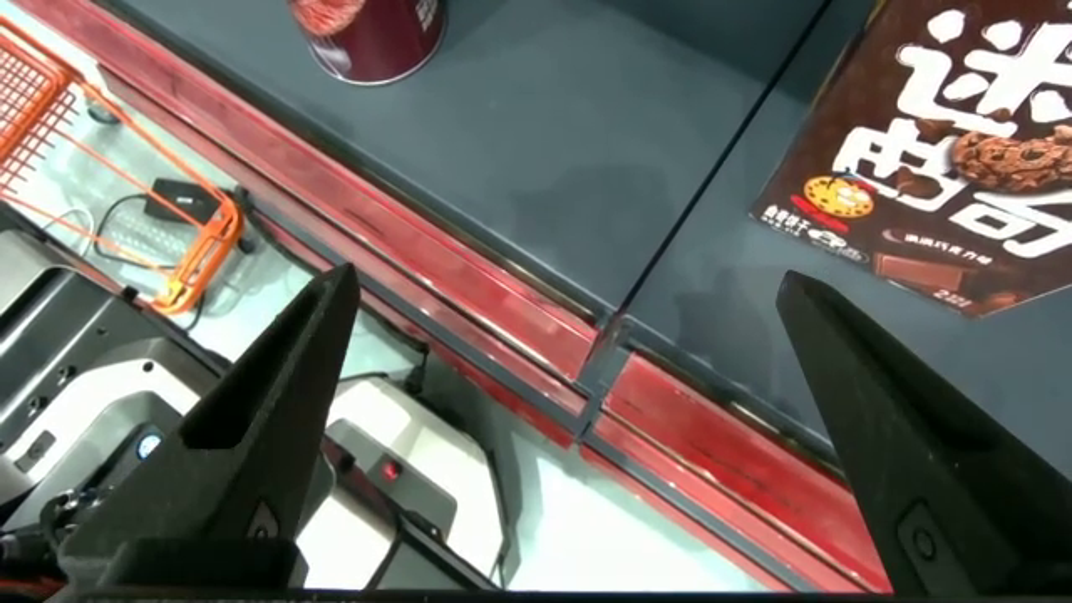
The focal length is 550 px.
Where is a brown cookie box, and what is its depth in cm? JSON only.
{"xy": [935, 141], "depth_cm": 16.1}
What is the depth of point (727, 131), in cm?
23.9
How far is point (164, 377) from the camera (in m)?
0.361
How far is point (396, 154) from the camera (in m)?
0.246
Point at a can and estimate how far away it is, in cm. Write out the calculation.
Location: (374, 36)
Edge pixels: (310, 42), (439, 42)
Apparent size = 439 - 310 = 129 px
Real size ≈ 5.6 cm
Depth = focal length × real size / apparent size = 550 × 5.6 / 129 = 23.9 cm
